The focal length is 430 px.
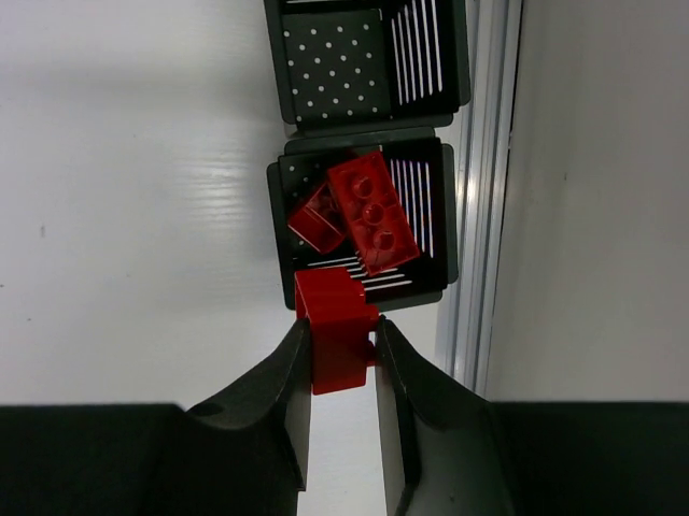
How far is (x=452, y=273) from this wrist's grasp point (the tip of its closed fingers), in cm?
8.8

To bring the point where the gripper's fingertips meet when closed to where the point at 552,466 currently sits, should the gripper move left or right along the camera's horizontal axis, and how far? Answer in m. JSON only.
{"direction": "right", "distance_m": 0.018}

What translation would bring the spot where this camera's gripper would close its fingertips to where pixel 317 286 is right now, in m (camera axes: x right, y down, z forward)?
(-0.009, -0.013, -0.002)

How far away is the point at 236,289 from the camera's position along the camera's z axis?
301mm

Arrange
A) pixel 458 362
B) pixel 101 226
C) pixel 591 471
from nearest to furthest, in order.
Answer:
pixel 591 471, pixel 101 226, pixel 458 362

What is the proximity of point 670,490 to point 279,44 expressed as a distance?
0.187 meters

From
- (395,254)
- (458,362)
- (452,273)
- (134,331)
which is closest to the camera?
(452,273)

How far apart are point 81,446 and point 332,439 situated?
0.342 metres

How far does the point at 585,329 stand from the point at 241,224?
245mm

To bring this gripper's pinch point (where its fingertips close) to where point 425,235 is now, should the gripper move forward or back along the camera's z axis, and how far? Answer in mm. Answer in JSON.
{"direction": "forward", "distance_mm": 79}

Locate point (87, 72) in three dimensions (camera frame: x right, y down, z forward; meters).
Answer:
(-0.158, -0.114, 0.250)

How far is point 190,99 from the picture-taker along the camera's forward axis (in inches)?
10.44

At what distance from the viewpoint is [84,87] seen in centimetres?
25.2

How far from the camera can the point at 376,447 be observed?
35.8cm

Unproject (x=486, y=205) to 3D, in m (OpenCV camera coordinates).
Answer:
(0.106, -0.045, 0.335)

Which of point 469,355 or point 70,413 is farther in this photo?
point 469,355

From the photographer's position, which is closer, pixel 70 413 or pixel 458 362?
pixel 70 413

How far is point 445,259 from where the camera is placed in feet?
0.707

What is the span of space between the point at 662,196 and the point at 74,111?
341 millimetres

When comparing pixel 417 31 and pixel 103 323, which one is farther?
pixel 103 323

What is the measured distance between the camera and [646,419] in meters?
0.033

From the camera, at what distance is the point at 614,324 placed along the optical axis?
0.261 m

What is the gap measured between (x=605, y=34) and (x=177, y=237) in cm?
30.1

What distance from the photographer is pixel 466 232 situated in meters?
0.333

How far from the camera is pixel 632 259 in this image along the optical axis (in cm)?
24.6

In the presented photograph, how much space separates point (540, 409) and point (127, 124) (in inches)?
11.51

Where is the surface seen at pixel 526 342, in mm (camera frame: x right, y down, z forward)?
(144, 65, 348)
